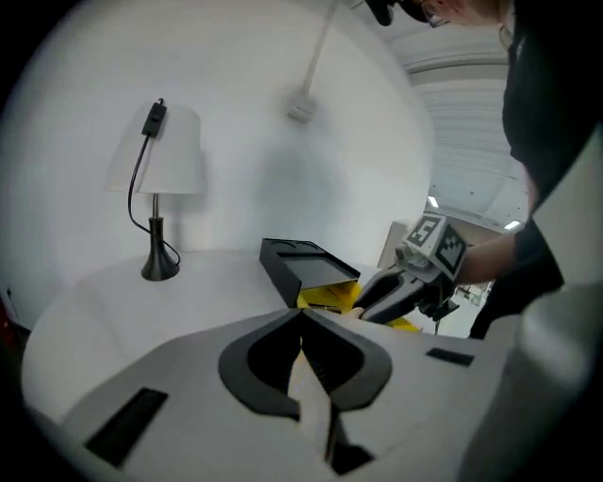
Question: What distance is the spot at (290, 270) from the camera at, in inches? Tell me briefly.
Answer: The spot at (290, 270) is at a depth of 11.8in.

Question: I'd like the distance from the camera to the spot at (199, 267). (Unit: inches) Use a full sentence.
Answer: The estimated depth of the spot at (199, 267) from the camera is 13.5in.

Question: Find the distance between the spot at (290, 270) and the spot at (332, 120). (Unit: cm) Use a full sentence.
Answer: Between the spot at (290, 270) and the spot at (332, 120), the distance is 66.7cm.

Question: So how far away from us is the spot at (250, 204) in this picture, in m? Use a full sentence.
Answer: Looking through the camera, the spot at (250, 204) is about 0.487m away.

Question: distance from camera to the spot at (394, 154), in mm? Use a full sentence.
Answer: The distance between the lens and the spot at (394, 154) is 837mm.

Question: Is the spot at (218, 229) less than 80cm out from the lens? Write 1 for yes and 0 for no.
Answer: 1

